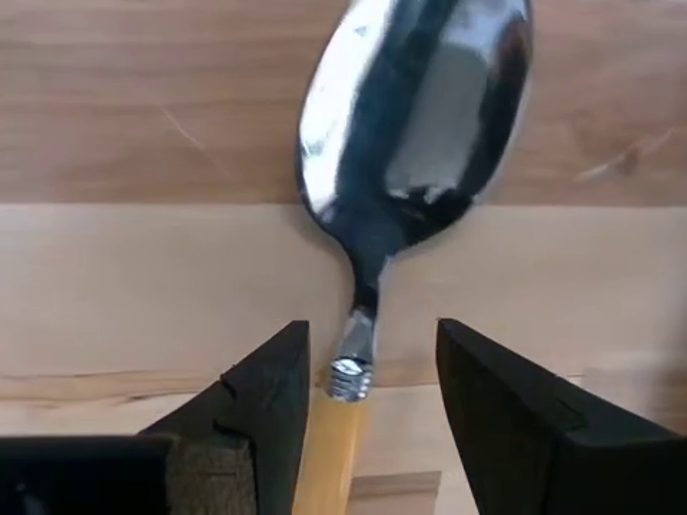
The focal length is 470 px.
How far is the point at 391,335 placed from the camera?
0.425 ft

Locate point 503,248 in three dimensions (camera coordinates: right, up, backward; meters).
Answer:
(0.042, 0.002, -0.121)

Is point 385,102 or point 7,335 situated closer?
point 385,102

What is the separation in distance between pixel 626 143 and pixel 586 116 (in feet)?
0.046

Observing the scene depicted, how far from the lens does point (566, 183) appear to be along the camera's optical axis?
0.116 metres

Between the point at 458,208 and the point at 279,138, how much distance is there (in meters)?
0.043

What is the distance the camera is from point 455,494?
165mm

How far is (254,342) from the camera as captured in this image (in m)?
0.124

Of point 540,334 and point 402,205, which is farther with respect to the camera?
point 540,334

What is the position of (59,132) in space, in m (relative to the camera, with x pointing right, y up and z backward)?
(-0.059, 0.026, -0.094)

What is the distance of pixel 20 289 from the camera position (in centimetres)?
10.8

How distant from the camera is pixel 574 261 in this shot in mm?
126

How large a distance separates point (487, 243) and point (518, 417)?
59mm

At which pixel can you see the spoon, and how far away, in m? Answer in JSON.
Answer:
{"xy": [420, 106], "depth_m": 0.093}

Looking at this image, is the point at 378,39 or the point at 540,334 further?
the point at 540,334

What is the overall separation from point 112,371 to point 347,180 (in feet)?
0.268

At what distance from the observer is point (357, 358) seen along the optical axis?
0.402 feet

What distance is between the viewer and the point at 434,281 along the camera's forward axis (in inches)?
4.85
